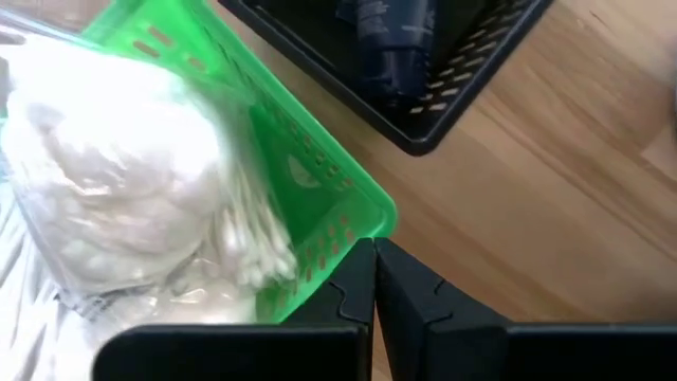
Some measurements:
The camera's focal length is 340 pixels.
The surface at (551, 293) is more remote from the camera than the surface at (156, 267) by 6.7 centimeters.
The 3D distance between the surface at (551, 293) and the black basket at (444, 95) comes to 12.1 centimeters.
Looking through the camera, the navy tube at (391, 42) is about 13.4 centimeters away.
Measured from the camera, the black basket at (444, 95) is 12.4 centimeters away.
The depth of the surface at (376, 275) is 8.3 centimeters.
Checking the surface at (406, 274) against the surface at (571, 122), the farther from the camera turns out to be the surface at (571, 122).
The camera sees the surface at (546, 229) at a depth of 17.0 centimeters.
Straight-line distance, the navy tube at (391, 42) to the surface at (156, 267): 11.6 centimeters.
